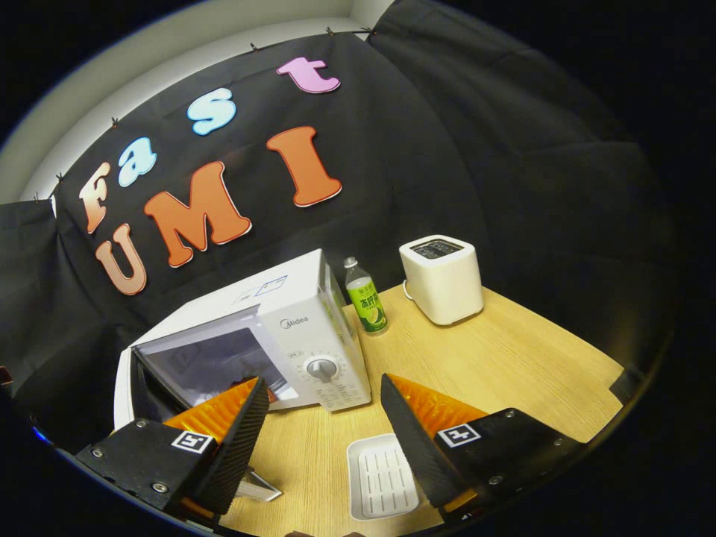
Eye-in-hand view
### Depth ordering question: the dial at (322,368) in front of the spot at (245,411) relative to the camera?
no

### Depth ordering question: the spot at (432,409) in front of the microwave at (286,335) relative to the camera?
yes

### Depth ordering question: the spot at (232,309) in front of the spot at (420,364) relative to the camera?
yes

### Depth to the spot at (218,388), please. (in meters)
0.417 m

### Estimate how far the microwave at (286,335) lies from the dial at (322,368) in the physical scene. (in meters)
0.071 m

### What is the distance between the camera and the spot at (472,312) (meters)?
0.472 m

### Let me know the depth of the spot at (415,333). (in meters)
0.522 m

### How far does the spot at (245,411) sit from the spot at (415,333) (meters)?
0.478 m

